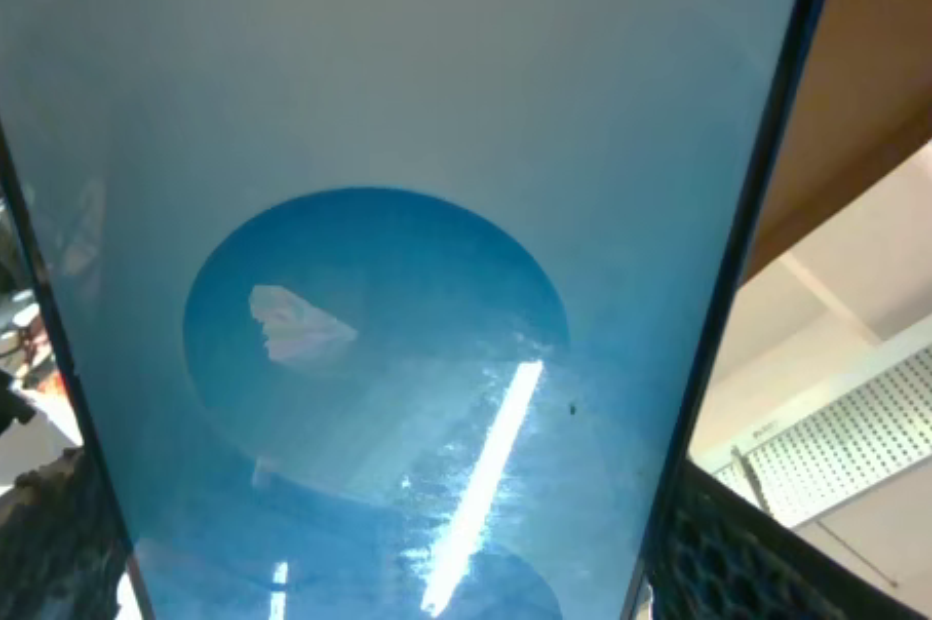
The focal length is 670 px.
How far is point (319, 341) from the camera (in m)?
0.074
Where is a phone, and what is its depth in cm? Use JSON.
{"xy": [382, 115], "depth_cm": 6.2}
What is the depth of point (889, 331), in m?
2.149
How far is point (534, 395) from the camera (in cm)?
7.7
